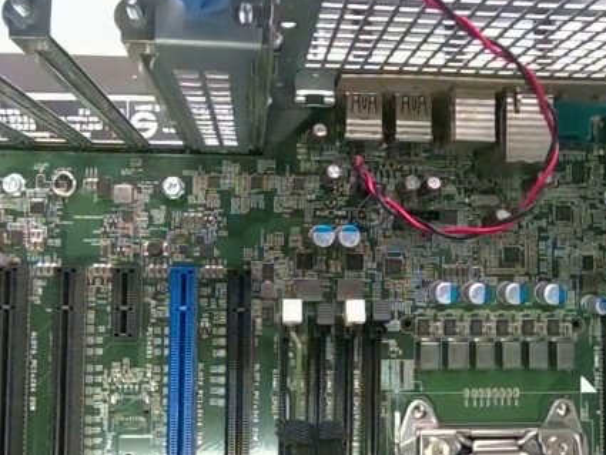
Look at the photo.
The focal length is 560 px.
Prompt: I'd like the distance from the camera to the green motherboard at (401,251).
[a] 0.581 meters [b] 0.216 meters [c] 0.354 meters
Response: [b] 0.216 meters

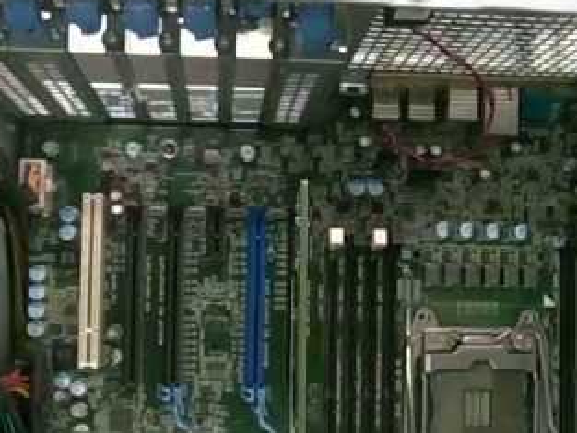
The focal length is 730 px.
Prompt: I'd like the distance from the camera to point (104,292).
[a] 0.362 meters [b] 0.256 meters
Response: [a] 0.362 meters

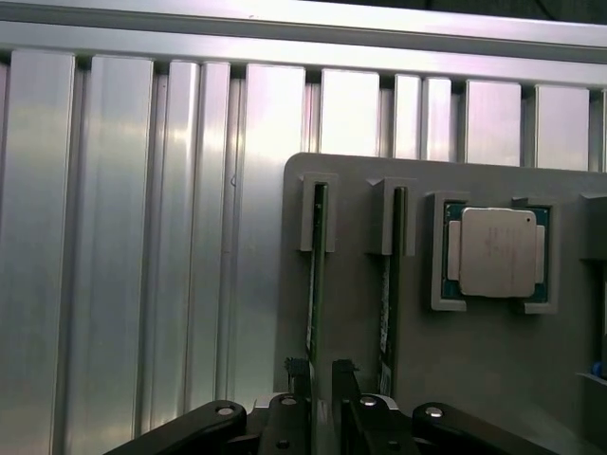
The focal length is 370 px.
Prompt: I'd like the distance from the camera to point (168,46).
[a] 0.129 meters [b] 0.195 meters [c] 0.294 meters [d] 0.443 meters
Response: [b] 0.195 meters

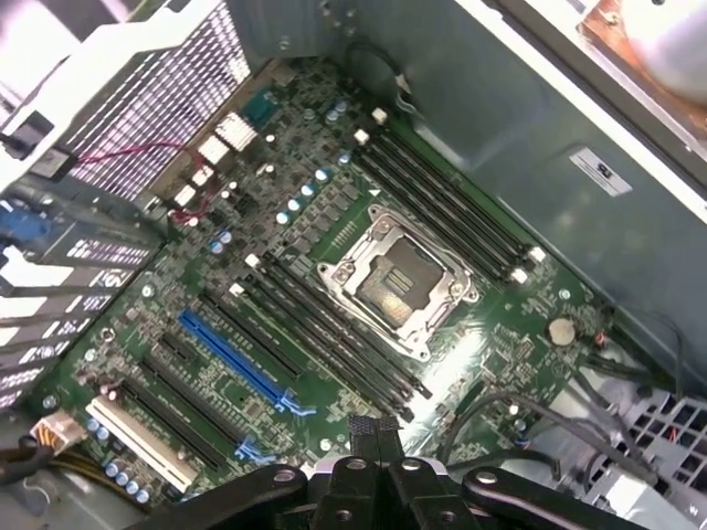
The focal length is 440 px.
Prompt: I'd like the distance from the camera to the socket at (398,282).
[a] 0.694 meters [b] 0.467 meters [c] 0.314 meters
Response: [c] 0.314 meters

